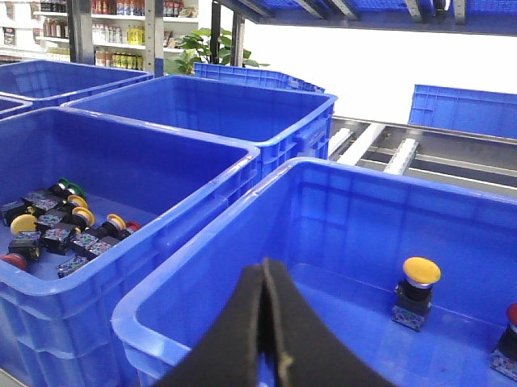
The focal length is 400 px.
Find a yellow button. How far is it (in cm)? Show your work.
Pixel: (422, 270)
Edge pixels: (404, 270), (439, 270)
Apparent size = 439 − 404 = 35 px
True size ≈ 3.8 cm
Distance = focal length × true size / apparent size = 400 × 3.8 / 35 = 43.4 cm
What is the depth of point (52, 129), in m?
0.681
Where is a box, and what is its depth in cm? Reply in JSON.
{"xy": [343, 226], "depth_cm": 50.5}
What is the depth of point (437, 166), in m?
1.010
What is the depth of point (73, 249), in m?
0.576
